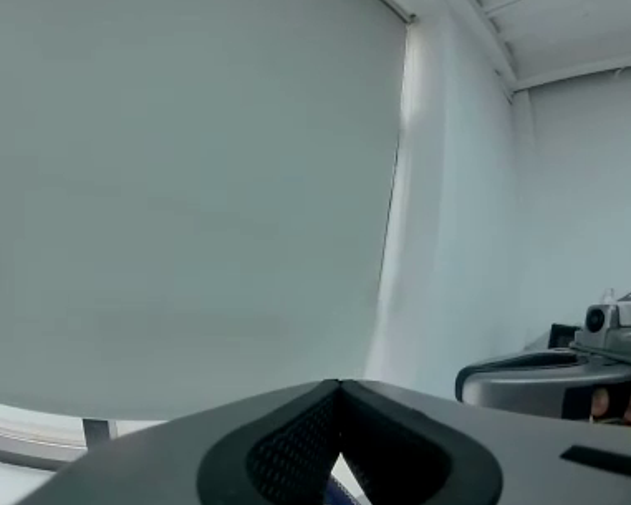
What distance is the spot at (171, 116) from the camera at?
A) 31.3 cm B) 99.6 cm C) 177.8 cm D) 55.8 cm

D) 55.8 cm

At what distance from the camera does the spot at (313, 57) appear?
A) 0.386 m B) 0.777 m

B) 0.777 m

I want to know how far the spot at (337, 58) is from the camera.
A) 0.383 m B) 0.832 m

B) 0.832 m

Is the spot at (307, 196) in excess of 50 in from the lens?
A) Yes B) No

B) No

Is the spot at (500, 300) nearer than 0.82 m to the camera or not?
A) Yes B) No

B) No

